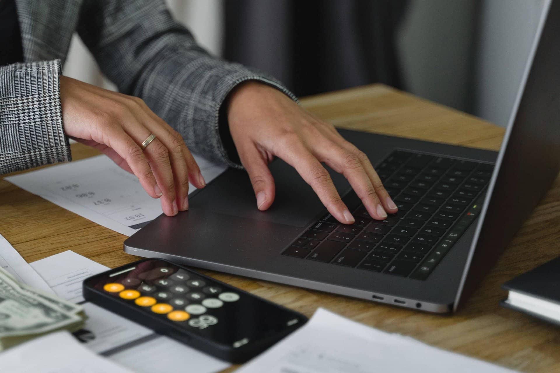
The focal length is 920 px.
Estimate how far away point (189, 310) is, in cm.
59.0
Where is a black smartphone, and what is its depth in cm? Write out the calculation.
Position in the image: (192, 307)
Opposite edges: (87, 279), (287, 334)
Apparent size = sqrt((287 - 87)^2 + (334 - 279)^2) = 207 px
True size: about 13.3 cm
Depth = focal length * true size / apparent size = 920 * 13.3 / 207 = 59.1 cm
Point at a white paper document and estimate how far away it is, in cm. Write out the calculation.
Position in the image: (102, 192)
Opposite edges: (6, 178), (219, 173)
Apparent size = sqrt((219 - 6)^2 + (178 - 173)^2) = 213 px
True size: about 19.1 cm
Depth = focal length * true size / apparent size = 920 * 19.1 / 213 = 82.5 cm
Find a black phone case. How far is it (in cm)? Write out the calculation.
Position in the image: (180, 331)
Opposite edges: (84, 291), (279, 340)
Apparent size = sqrt((279 - 84)^2 + (340 - 291)^2) = 201 px
True size: about 12.5 cm
Depth = focal length * true size / apparent size = 920 * 12.5 / 201 = 57.2 cm
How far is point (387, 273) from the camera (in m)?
0.632
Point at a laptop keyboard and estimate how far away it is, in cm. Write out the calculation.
Position in the image: (414, 222)
Opposite edges: (283, 254), (491, 172)
Apparent size = sqrt((491 - 283)^2 + (254 - 172)^2) = 224 px
True size: about 17.3 cm
Depth = focal length * true size / apparent size = 920 * 17.3 / 224 = 71.1 cm
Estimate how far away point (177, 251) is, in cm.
66.9
